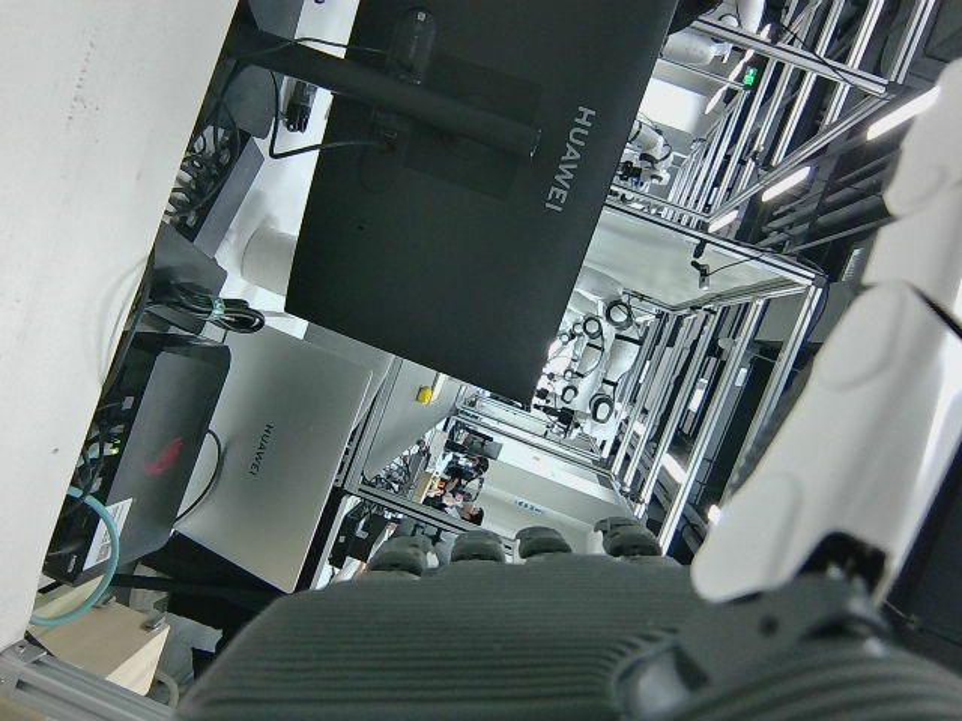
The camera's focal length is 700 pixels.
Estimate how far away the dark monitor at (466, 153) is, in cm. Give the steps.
True size ~ 31.2 cm
Edges: (333, 105), (601, 203)
Size in the image = sqrt((601 - 333)**2 + (203 - 105)**2) = 285 px
Distance from the camera = focal length * true size / size in the image = 700 * 31.2 / 285 = 76.6 cm
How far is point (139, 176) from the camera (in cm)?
52.4
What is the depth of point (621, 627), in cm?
8.8
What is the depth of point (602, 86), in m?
0.699
